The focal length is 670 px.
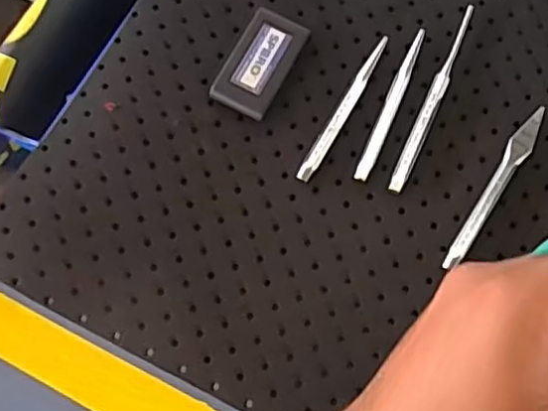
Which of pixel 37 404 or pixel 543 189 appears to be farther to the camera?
pixel 37 404

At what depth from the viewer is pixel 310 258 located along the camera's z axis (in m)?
0.431

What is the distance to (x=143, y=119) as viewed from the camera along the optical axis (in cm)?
45.7

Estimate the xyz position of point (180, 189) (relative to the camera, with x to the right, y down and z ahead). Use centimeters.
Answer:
(-6.0, -1.1, 44.6)

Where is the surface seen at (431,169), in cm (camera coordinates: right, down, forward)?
(10.5, -2.4, 43.9)

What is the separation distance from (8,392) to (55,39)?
3.680 feet

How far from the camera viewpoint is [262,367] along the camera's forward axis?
1.371ft

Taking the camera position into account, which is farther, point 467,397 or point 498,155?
point 498,155

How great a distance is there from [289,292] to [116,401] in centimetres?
110.6

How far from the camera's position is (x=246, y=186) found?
1.465 ft

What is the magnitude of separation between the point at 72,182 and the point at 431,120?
0.238 meters

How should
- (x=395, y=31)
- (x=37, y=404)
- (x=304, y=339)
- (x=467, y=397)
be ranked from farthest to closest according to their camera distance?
(x=37, y=404) > (x=395, y=31) > (x=304, y=339) > (x=467, y=397)

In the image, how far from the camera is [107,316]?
1.413 ft

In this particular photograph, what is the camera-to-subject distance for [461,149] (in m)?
0.440

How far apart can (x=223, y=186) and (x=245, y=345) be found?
103 millimetres

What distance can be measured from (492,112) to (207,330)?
0.771 ft

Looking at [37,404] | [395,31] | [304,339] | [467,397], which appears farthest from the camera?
[37,404]

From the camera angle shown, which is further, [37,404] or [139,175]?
[37,404]

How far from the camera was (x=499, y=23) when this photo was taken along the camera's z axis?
1.511 feet

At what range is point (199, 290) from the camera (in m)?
0.432

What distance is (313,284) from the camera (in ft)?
1.402

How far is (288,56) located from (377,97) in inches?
2.66

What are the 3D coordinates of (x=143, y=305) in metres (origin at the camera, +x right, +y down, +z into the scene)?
(-0.079, 0.060, 0.428)
